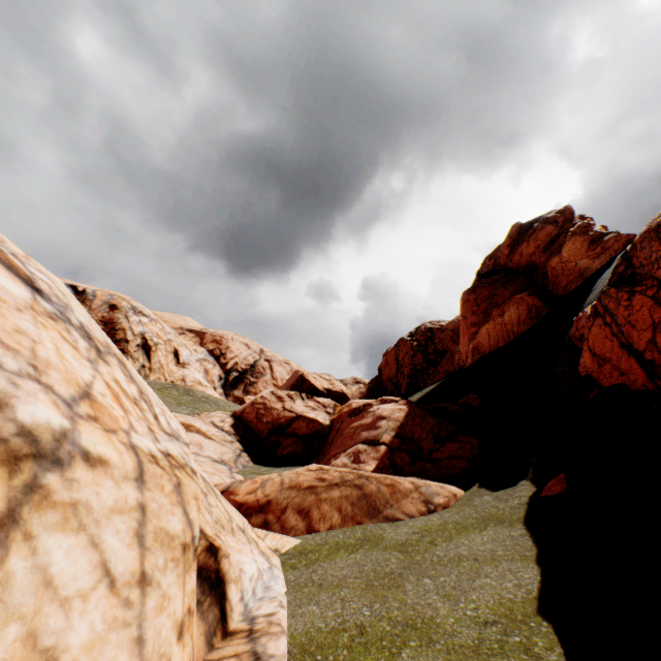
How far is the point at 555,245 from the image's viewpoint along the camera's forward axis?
20.8 meters

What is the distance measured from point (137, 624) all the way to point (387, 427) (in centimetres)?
1342

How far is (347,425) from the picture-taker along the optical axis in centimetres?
1769

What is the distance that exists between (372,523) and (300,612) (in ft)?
12.5

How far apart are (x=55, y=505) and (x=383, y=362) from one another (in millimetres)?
49523

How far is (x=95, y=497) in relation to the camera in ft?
8.20

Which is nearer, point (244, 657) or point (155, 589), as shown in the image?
point (155, 589)

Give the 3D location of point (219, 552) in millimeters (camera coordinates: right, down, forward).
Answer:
(-1684, 3359, 5012)

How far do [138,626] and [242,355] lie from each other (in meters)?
66.1

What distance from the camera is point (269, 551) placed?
280 inches

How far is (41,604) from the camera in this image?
1923 mm

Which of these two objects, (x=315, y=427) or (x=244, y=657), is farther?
(x=315, y=427)

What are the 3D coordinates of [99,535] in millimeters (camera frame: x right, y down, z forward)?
(-1693, 1504, 2424)

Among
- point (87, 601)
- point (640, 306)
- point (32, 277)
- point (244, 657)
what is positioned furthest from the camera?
point (640, 306)

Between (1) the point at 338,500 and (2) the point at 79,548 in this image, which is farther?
(1) the point at 338,500

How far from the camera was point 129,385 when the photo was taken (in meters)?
4.04

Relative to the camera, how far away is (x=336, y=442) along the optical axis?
17250mm

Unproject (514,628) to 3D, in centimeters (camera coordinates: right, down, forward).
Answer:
(257, 416, 461)

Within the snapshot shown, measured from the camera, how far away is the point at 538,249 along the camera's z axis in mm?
22078

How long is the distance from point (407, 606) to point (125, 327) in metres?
45.9

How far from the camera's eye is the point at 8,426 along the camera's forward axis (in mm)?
2113

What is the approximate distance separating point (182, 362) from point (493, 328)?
48.7 meters

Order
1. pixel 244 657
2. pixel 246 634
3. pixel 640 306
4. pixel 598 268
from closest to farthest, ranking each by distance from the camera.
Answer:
pixel 244 657 < pixel 246 634 < pixel 640 306 < pixel 598 268
